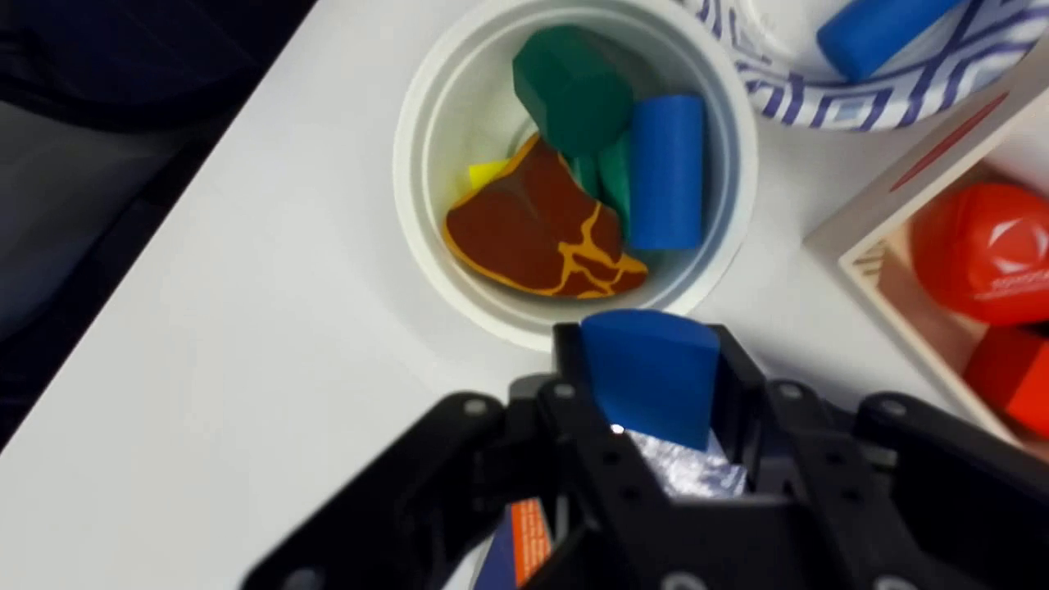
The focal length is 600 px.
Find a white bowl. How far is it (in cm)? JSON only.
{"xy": [464, 125], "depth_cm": 28.4}
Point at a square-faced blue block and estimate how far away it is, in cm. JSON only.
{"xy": [650, 347], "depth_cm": 15.3}
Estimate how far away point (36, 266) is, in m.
0.626
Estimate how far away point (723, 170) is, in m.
0.258
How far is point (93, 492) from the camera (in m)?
0.411
